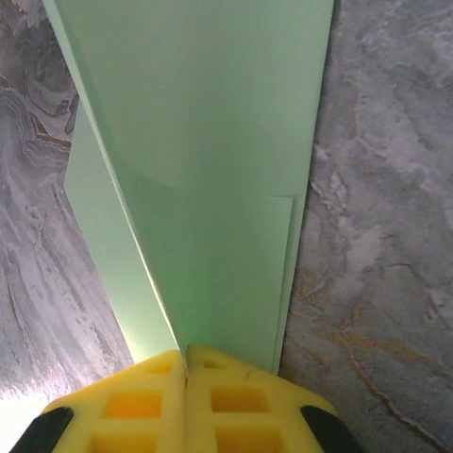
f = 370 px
Say whether the folded layers at <209, 189> is less than 3 centimeters from the pincer tips.
A. Yes
B. No
B
